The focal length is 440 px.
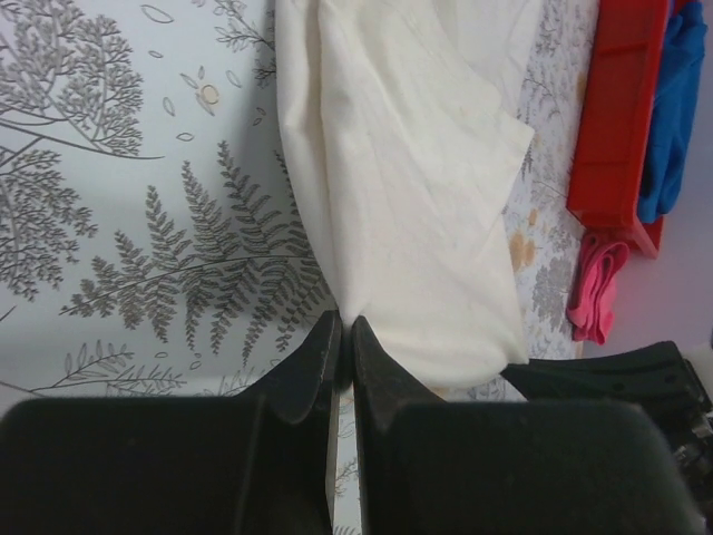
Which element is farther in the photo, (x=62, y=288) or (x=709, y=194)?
(x=709, y=194)

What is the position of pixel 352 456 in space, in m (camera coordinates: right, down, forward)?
(0.003, 0.119, 0.280)

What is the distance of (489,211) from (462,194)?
41 mm

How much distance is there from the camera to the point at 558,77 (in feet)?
1.582

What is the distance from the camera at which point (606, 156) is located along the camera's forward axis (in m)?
0.527

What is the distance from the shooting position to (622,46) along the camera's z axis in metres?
0.528

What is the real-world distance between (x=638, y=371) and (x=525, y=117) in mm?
251

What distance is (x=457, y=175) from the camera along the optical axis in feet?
0.975

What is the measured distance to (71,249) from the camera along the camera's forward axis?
0.146m

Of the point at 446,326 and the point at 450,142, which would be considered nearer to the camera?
the point at 446,326

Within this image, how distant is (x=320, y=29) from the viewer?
198 mm

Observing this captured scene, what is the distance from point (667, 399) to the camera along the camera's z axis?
0.298m

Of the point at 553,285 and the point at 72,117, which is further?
the point at 553,285

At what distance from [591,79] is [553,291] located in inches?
10.95

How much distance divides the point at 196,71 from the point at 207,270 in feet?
0.262

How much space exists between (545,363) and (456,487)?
1.132 ft

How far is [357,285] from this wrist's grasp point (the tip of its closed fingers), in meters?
0.016

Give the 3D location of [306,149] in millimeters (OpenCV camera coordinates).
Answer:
(-16, -49, 175)

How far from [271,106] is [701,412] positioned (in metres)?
0.337

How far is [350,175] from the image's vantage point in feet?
0.564

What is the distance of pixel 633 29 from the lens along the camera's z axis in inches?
20.70

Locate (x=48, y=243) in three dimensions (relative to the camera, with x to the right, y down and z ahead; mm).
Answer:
(-98, -9, 141)

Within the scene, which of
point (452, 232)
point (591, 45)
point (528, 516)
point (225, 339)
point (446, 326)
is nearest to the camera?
point (528, 516)

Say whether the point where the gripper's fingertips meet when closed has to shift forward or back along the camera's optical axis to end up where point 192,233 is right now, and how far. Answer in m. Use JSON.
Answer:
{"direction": "forward", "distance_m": 0.029}

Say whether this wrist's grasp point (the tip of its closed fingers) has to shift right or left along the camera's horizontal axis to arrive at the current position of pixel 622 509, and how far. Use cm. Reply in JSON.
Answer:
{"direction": "right", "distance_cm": 2.0}

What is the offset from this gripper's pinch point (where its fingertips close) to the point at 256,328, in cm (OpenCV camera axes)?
(-4.2, 0.9, 6.1)

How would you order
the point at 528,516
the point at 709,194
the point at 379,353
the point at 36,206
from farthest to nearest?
the point at 709,194 → the point at 36,206 → the point at 379,353 → the point at 528,516
